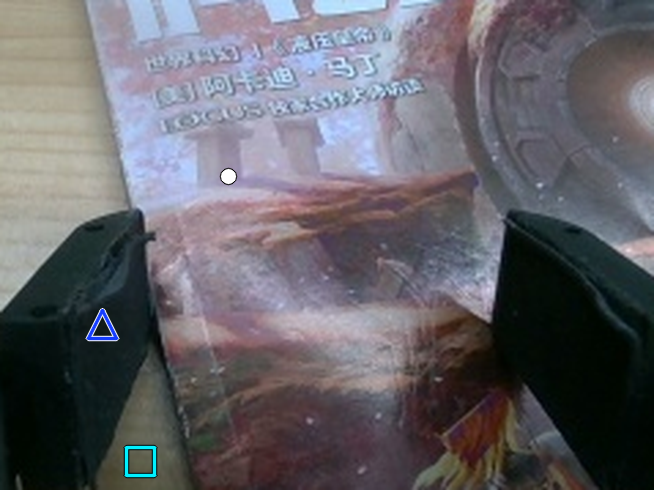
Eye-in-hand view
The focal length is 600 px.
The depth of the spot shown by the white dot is 4.0 inches.
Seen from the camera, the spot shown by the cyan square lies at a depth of 3.5 inches.
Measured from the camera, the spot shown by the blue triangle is 2.8 inches away.
